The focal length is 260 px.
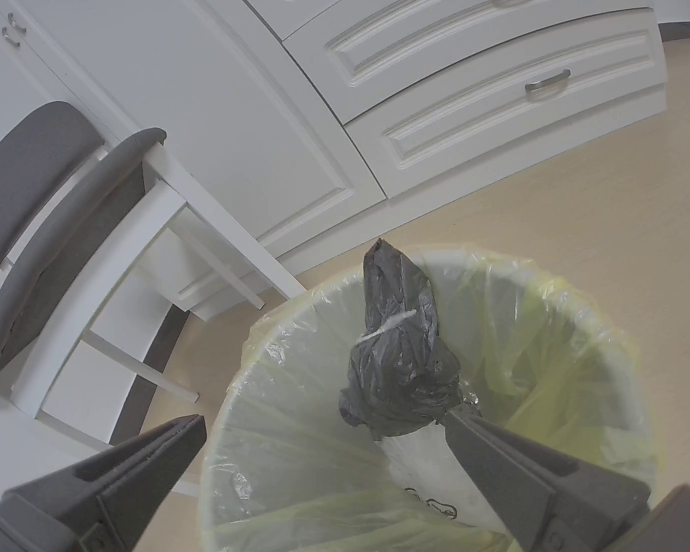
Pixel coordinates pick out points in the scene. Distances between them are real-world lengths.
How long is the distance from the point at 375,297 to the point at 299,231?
1.643 feet

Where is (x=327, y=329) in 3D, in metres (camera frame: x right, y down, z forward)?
(-0.012, 0.037, 0.181)

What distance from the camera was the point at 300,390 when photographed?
186mm

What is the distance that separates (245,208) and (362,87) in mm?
353

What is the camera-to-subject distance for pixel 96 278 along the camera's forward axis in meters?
0.190

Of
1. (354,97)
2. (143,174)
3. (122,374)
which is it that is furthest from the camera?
(122,374)

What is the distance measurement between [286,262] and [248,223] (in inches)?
6.01

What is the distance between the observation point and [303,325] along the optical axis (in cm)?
18.3

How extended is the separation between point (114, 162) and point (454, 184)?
1.893 ft

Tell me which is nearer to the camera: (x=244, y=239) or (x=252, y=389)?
(x=252, y=389)

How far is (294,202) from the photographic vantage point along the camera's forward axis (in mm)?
559

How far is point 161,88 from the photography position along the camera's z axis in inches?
14.35

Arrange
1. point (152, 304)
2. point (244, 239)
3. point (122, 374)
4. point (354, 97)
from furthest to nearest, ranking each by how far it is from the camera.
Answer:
point (152, 304) → point (122, 374) → point (354, 97) → point (244, 239)

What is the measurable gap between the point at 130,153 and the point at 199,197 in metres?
0.088

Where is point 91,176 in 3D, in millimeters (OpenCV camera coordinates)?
(-237, -99, 170)

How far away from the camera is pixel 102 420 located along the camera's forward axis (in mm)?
570

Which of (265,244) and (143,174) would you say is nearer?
(143,174)

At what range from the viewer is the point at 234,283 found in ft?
2.150

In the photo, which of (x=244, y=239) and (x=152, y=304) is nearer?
(x=244, y=239)

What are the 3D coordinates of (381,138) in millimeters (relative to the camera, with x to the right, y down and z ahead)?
(73, -260, 463)

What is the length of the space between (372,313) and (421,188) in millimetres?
474

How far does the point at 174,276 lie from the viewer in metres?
0.712

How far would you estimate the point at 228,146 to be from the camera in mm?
463
